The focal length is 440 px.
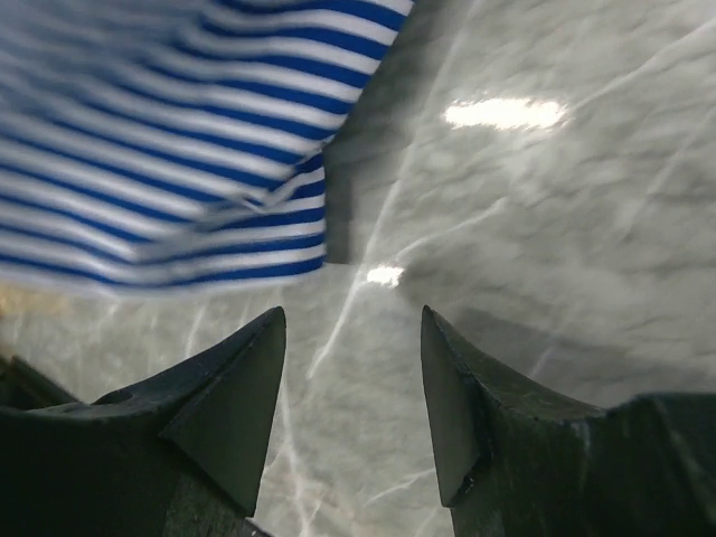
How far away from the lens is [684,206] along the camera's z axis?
0.386ft

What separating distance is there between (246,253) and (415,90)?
86 millimetres

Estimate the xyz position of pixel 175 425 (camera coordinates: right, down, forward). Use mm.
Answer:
(-29, 24, 66)

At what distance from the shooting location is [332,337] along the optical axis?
7.65 inches

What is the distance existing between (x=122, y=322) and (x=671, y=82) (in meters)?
0.321

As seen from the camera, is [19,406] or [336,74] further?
[19,406]

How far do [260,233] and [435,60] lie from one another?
0.285 ft

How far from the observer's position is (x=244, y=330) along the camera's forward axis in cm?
12.1

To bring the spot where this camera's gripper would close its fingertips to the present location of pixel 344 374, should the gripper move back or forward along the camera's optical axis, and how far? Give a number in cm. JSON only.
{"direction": "forward", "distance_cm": 4.5}

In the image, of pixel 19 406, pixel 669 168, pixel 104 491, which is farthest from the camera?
pixel 19 406

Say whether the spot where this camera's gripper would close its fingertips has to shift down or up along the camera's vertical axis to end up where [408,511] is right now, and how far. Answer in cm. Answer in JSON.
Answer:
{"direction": "down", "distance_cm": 8.6}

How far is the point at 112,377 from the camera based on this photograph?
32.0cm

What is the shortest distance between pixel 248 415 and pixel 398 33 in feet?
0.444

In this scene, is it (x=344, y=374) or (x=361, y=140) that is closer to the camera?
(x=361, y=140)

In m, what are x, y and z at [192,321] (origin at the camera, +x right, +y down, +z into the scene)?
(-0.100, 0.032, 0.251)

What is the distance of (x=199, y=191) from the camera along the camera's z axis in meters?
0.145

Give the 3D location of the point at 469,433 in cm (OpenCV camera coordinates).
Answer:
(1.8, 2.9, 7.5)

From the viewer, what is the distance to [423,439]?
17.6 cm

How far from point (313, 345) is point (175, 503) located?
0.437 feet

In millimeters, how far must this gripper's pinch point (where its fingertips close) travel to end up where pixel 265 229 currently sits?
47

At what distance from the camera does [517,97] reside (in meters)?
0.137

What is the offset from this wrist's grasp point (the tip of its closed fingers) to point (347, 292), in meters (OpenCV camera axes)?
(-0.003, -0.007, 0.037)

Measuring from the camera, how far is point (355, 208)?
0.178 m

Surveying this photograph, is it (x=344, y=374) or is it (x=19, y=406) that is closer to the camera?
(x=344, y=374)

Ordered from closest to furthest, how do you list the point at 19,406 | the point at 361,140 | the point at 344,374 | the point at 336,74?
the point at 336,74
the point at 361,140
the point at 344,374
the point at 19,406

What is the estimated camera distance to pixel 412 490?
18.2 centimetres

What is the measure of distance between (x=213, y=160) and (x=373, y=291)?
78 mm
